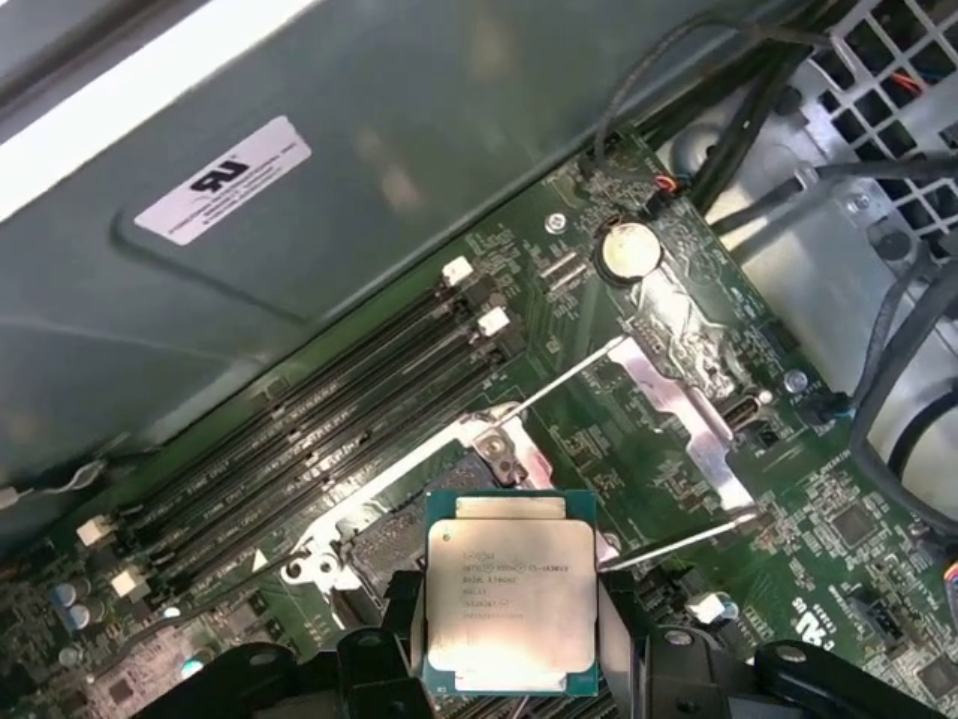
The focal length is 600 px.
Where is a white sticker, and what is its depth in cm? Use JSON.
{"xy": [237, 176], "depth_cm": 10.3}
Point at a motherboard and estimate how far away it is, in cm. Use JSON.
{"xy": [267, 528], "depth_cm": 20.7}
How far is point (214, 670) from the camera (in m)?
0.102
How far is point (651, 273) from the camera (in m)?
0.211
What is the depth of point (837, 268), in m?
0.223
